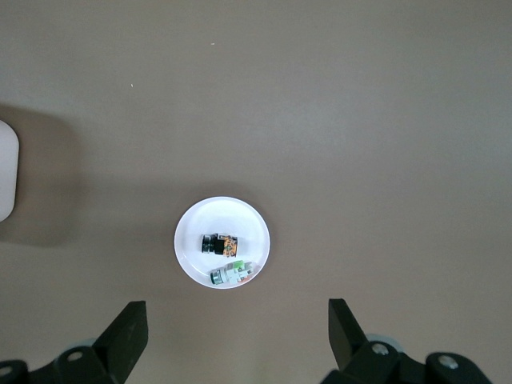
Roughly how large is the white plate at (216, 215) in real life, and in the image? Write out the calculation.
Physical size ≈ 18.4 cm
Opposite edges: (174, 242), (270, 242)
Size in the image = 270 - 174 = 96 px
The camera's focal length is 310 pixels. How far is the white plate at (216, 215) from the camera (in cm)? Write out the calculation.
Depth = focal length * physical size / size in the image = 310 * 18.4 / 96 = 59.4 cm
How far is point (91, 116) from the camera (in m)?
0.57
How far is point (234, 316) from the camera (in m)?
0.64
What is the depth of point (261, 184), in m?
0.60
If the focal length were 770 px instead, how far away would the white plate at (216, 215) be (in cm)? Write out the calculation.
Depth = focal length * physical size / size in the image = 770 * 18.4 / 96 = 147.6 cm
